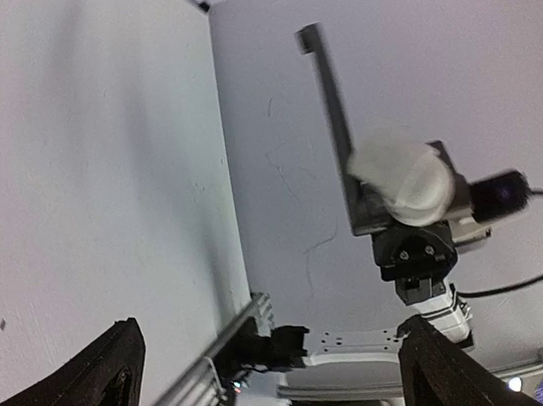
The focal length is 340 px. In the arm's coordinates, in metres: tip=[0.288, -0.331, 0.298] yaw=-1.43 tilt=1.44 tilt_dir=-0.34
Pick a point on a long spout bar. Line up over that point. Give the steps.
Long spout bar: at (329, 103)
Where the gripper would land: left of the picture
Gap right in the picture ≈ 0.082 m
Gap up in the picture ≈ 0.176 m
Picture right, in the arm's axes = (cos(yaw), sin(yaw)) = (cos(-1.43), sin(-1.43)) = (0.140, -0.990)
Picture up, in the arm's axes = (-sin(yaw), cos(yaw)) = (0.990, 0.140)
Move = gap right × picture right + gap up × picture up = 0.082 × (0.140, -0.990) + 0.176 × (0.990, 0.140) = (0.186, -0.057) m
Target = tip + move = (0.288, -0.331) + (0.186, -0.057) = (0.474, -0.388) m
Length of the move = √(0.186² + (-0.057)²) = 0.195 m
Lined up already (within 0.02 m)? 0.195 ≥ 0.02, so no
